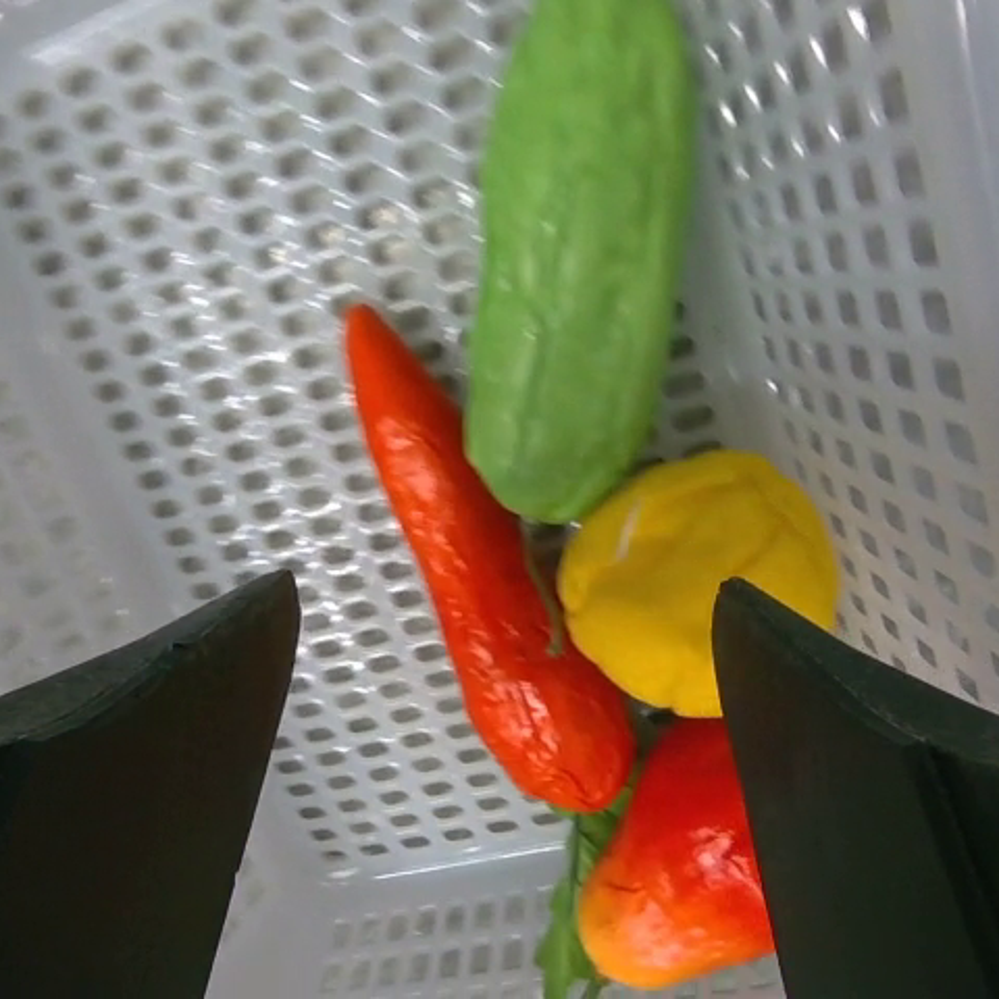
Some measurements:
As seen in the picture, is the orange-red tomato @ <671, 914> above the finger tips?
no

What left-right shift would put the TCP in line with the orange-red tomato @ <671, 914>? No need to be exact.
4 cm to the right

